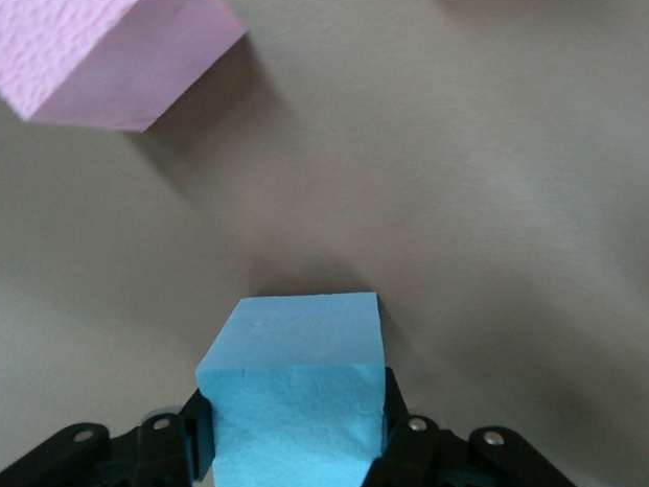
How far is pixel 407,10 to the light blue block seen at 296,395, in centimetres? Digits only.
14.3

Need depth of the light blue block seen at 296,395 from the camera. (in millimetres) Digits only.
121

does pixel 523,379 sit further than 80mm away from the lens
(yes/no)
Yes

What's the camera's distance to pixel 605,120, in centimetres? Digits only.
15.6

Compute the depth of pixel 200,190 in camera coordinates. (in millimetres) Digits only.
176

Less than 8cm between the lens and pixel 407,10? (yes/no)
No

